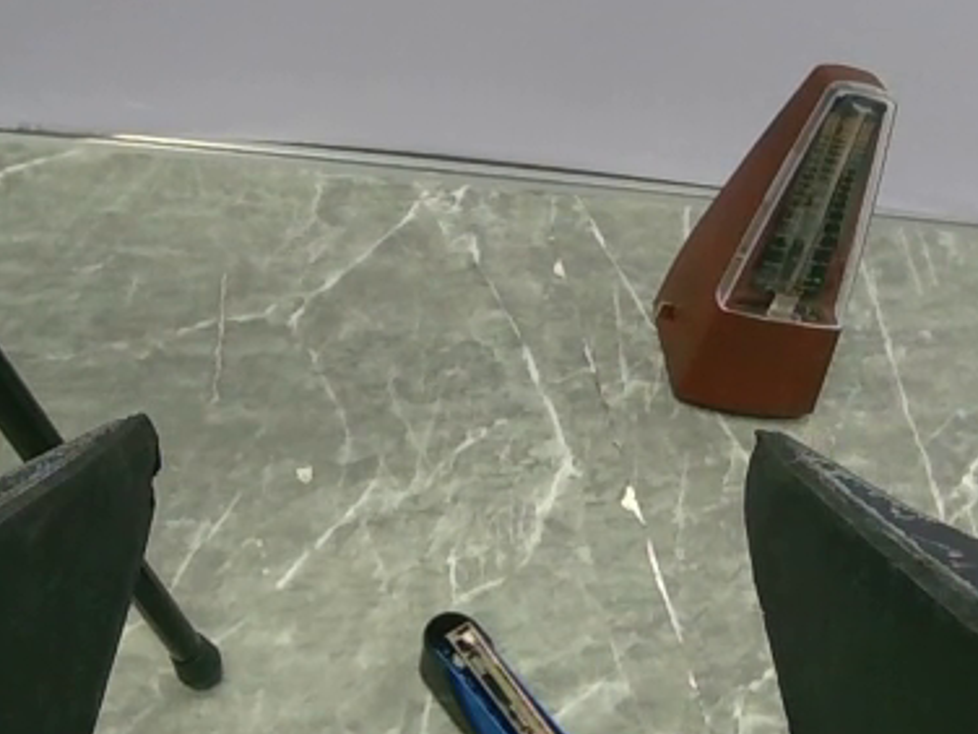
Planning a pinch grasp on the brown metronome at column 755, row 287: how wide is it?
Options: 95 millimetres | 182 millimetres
95 millimetres
